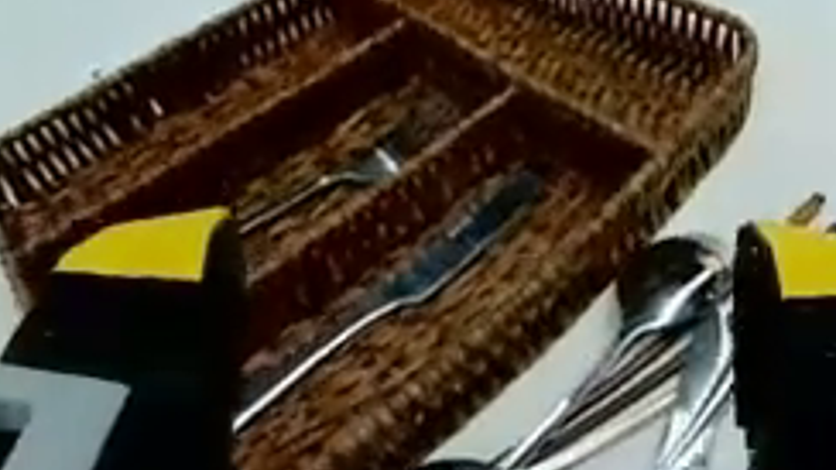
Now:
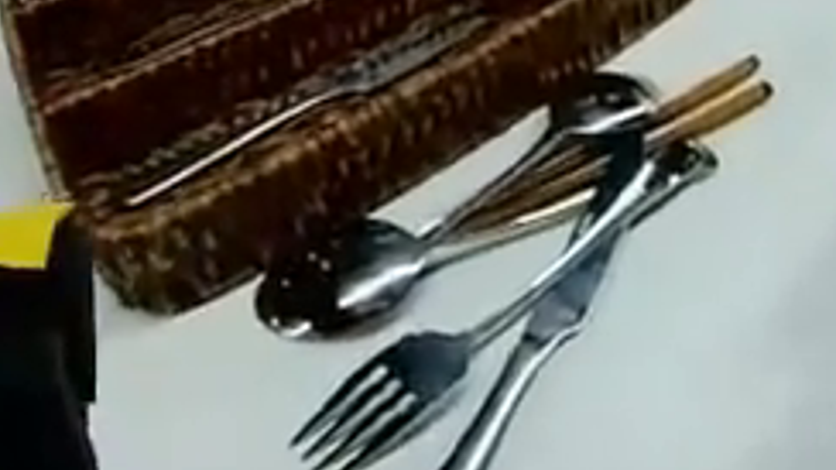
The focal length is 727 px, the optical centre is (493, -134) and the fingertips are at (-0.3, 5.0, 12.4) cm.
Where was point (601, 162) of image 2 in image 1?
[680, 347]
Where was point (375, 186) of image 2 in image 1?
[450, 414]
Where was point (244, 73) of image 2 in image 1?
[283, 300]
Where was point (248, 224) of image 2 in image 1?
out of view
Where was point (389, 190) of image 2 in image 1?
[464, 414]
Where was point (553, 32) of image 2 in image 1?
[614, 225]
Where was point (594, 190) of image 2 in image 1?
[677, 379]
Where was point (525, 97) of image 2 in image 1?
[589, 287]
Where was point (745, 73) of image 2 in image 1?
[811, 215]
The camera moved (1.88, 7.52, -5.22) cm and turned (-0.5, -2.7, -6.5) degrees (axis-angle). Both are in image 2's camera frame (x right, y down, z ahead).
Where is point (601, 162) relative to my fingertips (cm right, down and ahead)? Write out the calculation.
Same point in image 1: (680, 347)
Lens distortion: too large to triangulate
Depth by eye ≈ 29.0 cm
Right of the camera ≈ 4.6 cm
Down from the camera ≈ 12.7 cm
Offset = (right, down, depth) - fingertips = (4.6, 12.7, 29.0) - (-0.3, 5.0, 12.4) = (4.9, 7.7, 16.6) cm
Is that point where the fingertips would close? no
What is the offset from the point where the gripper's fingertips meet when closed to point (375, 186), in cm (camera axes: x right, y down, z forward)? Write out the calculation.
Same point in image 1: (450, 414)
Lens distortion: too large to triangulate
Depth by eye ≈ 27.3 cm
Right of the camera ≈ -4.8 cm
Down from the camera ≈ 13.1 cm
Offset = (right, down, depth) - fingertips = (-4.8, 13.1, 27.3) - (-0.3, 5.0, 12.4) = (-4.5, 8.1, 14.9) cm
Is that point where the fingertips would close? no
